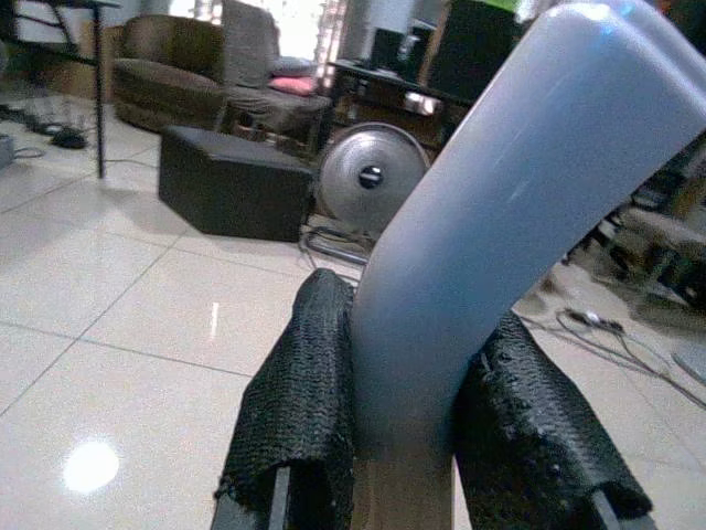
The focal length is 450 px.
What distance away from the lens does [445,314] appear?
0.204 feet

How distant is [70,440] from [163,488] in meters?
0.19

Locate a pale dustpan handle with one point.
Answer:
[519,209]

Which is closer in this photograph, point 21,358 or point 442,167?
point 442,167

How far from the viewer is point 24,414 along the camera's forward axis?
77.0 cm

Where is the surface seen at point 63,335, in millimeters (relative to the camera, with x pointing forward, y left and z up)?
(946, 618, -157)

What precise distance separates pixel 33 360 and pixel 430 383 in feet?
3.42

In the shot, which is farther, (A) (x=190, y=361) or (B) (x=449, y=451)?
(A) (x=190, y=361)

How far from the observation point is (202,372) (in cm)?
95.0

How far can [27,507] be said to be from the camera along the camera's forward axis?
644 millimetres

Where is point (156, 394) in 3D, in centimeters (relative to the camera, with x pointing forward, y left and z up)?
(86.9, 38.6, -26.1)

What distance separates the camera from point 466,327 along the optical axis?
6.2 centimetres

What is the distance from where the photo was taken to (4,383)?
81.2 centimetres

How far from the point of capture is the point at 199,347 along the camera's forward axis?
3.328 feet

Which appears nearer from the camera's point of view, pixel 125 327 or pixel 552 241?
pixel 552 241

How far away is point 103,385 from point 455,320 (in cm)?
96.6

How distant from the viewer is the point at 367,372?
0.232 ft
